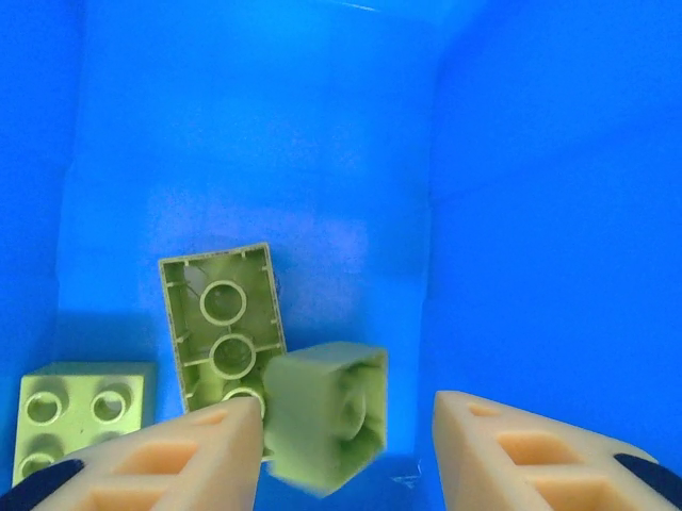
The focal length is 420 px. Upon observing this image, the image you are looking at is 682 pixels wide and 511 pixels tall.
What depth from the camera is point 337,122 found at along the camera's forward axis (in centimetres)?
15.4

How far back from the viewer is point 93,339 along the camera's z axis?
133 millimetres

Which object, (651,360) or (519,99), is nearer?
(651,360)

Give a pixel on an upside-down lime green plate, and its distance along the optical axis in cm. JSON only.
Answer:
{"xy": [222, 325], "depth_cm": 12.2}

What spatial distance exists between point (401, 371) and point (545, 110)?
0.325 feet

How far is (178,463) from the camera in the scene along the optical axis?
0.072 metres

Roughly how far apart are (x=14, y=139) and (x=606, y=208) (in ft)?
0.452

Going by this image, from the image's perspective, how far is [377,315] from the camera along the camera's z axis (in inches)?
6.06

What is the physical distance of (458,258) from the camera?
5.41 inches

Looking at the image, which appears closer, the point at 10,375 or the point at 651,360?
the point at 651,360

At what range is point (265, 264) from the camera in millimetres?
123

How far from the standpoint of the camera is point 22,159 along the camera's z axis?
0.351ft

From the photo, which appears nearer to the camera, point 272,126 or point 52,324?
point 52,324

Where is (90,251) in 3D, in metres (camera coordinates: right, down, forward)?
(-0.082, -0.001, 0.134)

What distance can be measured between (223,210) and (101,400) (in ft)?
0.226

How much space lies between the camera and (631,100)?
0.259ft

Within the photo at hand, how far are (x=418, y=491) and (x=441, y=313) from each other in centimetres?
6.7

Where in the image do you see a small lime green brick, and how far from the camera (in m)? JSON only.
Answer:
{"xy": [321, 421], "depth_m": 0.104}

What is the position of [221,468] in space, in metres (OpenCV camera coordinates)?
(-0.019, 0.034, 0.066)
